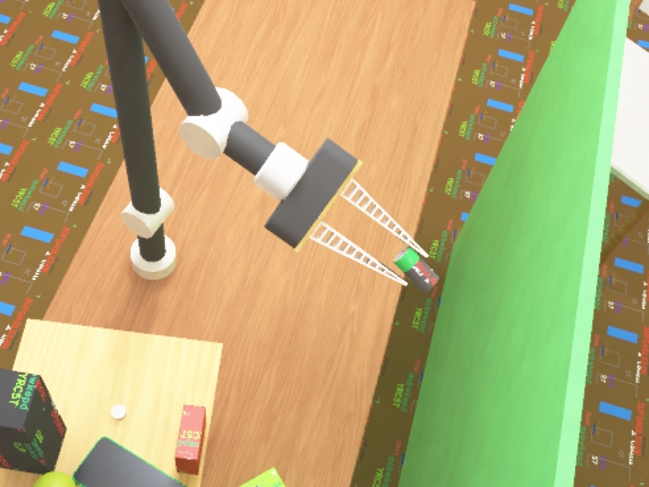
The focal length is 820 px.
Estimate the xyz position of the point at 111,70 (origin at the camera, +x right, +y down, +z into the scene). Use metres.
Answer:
(-0.238, -0.193, 0.911)

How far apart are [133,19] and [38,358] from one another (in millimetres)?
601

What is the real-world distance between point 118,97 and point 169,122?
51.2cm

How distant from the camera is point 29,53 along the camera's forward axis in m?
2.666

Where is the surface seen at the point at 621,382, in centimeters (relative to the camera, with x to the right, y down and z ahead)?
(83.6, 39.0, 231.3)

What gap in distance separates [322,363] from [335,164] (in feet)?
1.458

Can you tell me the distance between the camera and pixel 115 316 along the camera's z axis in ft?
4.104

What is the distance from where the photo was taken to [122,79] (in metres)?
0.913

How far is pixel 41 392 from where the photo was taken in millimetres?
993

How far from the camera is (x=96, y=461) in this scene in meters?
1.128

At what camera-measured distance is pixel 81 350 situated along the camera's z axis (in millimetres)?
1216

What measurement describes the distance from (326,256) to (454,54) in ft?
1.762

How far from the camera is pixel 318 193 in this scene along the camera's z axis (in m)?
0.902

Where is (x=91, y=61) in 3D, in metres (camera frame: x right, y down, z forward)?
(-0.764, -0.597, 2.679)

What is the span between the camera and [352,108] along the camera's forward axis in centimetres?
151.6

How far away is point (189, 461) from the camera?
1.085 meters
